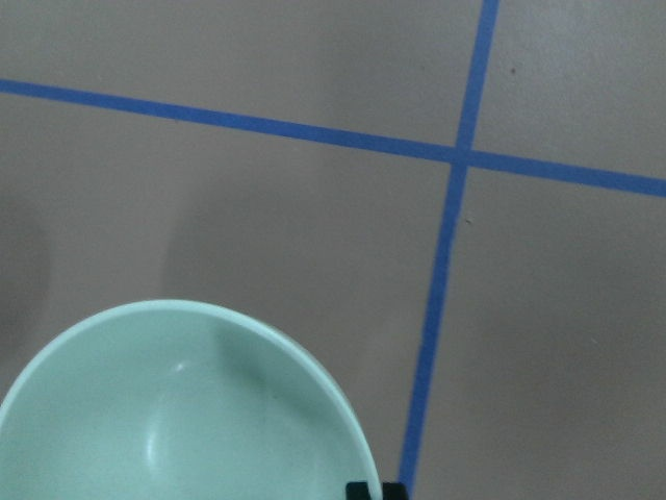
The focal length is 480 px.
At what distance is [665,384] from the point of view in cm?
26.0

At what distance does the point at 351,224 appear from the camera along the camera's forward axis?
11.73 inches

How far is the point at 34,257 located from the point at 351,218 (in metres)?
0.225

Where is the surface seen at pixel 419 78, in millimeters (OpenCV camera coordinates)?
(54, -105, 298)

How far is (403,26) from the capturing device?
0.991 feet

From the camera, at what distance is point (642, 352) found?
0.863 ft

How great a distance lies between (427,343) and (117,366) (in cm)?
17.0

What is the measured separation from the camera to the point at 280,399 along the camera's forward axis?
197 mm

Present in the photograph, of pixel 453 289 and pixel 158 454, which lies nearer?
pixel 158 454

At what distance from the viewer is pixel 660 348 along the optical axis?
0.858 ft

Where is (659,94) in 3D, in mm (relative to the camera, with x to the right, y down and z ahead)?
(186, -88, 272)

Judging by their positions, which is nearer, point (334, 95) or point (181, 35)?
point (334, 95)

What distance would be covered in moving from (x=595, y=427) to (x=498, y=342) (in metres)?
0.068

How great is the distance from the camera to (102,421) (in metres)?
0.190

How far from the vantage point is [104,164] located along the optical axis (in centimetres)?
33.2

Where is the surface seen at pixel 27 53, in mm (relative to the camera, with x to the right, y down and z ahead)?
(-225, -143, 351)

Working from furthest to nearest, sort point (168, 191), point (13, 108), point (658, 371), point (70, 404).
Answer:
1. point (13, 108)
2. point (168, 191)
3. point (658, 371)
4. point (70, 404)

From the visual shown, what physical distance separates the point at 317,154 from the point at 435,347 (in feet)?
0.456

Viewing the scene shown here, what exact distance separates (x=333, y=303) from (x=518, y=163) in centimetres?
13.9

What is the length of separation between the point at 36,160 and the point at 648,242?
0.399m

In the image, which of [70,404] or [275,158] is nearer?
[70,404]

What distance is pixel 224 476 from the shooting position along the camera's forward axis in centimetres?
19.7

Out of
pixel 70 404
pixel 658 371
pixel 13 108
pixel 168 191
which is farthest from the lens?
pixel 13 108
